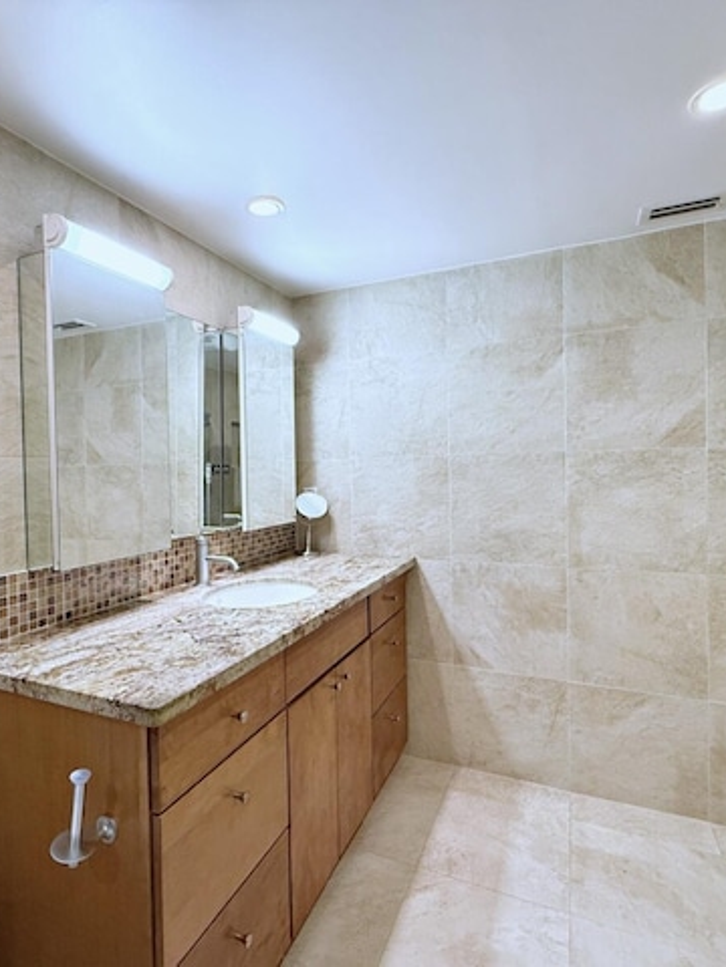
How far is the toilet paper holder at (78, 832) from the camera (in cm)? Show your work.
Edge pixels: (89, 769), (62, 867)
True span: about 18.5 cm
Span in the image = sqrt((89 - 62)^2 + (867 - 769)^2) = 102 px
Focal length: about 500 px
Distance = focal length * true span / span in the image = 500 * 18.5 / 102 = 90.7 cm
